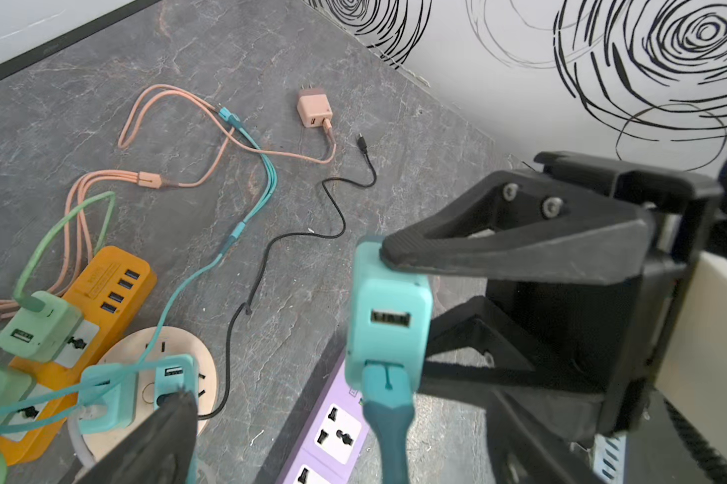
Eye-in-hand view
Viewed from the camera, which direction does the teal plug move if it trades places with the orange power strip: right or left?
left
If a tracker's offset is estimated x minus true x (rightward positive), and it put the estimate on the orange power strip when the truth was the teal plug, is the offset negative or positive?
negative
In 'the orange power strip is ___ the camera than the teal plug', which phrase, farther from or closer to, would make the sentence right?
farther from
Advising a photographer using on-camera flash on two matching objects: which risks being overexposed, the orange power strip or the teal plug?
the teal plug
